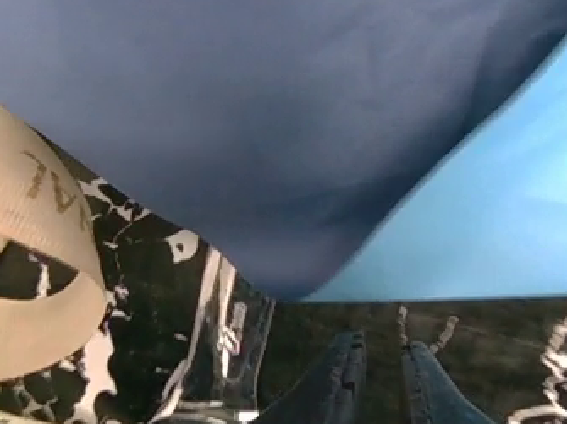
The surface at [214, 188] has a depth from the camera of 179mm.
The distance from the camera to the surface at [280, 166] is 173mm.
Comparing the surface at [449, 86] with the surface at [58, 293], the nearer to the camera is the surface at [449, 86].
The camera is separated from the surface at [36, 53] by 166mm.
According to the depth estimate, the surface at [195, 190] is 180mm from the camera.
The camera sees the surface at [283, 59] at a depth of 160mm.
